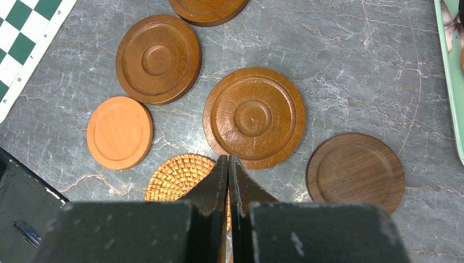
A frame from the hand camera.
- If you stood in front of the camera looking at it, would the orange coaster @ (120, 129) be on your right?
- yes
- If a hook dragged the orange coaster @ (120, 129) horizontally until it lined up with the picture's centre, would it move left or right?
- right
